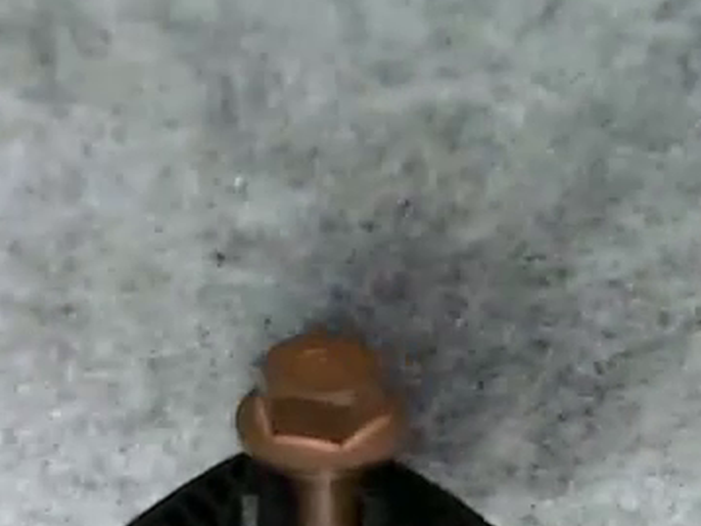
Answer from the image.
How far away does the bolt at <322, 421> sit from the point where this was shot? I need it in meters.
0.117
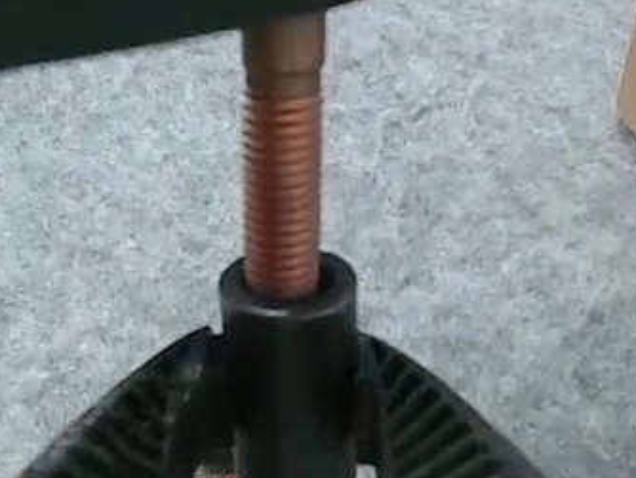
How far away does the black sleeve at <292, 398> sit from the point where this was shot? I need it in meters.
0.122
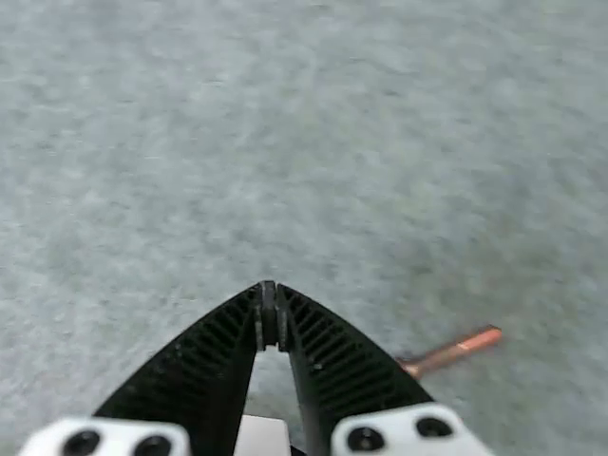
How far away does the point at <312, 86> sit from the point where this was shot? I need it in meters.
0.252
